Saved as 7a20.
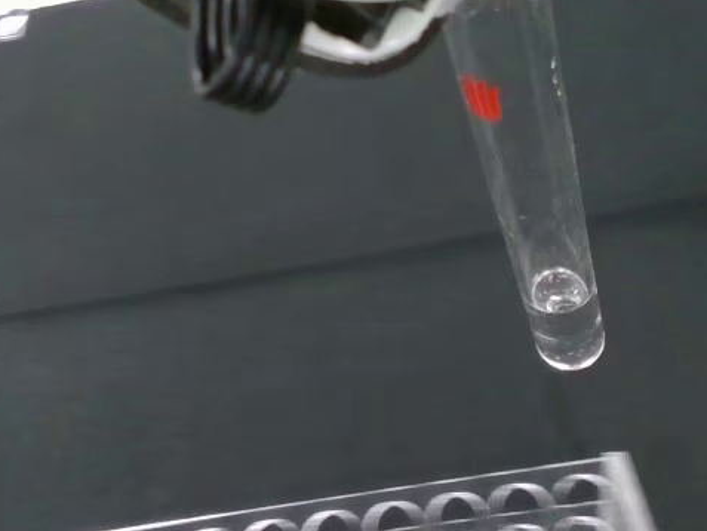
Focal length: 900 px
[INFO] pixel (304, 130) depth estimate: 24.1 inches.
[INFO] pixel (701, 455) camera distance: 16.4 inches.
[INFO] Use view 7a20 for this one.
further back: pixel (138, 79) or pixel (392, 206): Pixel (138, 79).
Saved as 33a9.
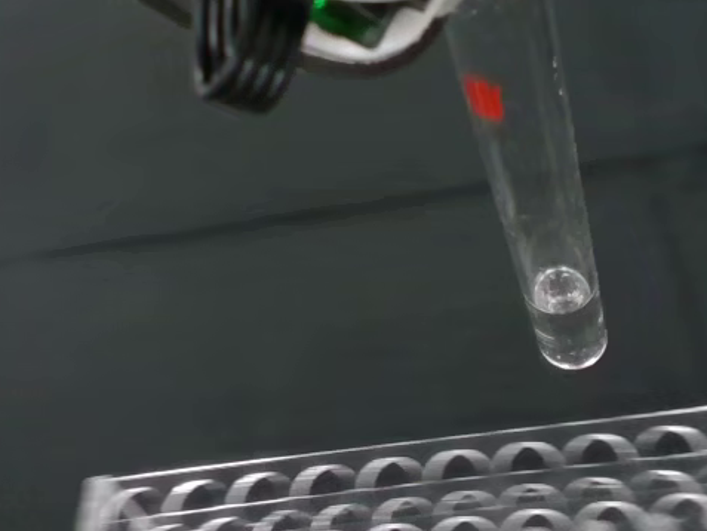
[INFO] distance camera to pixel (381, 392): 16.7 inches.
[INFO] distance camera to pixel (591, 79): 20.8 inches.
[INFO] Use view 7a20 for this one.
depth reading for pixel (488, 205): 21.4 inches.
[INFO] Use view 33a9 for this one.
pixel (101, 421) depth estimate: 17.5 inches.
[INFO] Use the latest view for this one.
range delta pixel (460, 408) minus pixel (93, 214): -5.0 inches.
